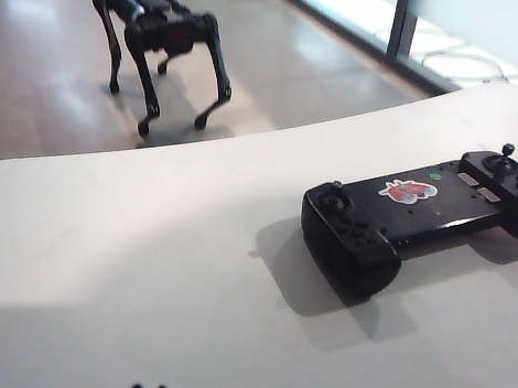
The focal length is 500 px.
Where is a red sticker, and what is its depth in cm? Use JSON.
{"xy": [405, 192], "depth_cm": 45.0}
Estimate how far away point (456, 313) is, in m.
0.380
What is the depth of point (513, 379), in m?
0.336
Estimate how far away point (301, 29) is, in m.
2.751
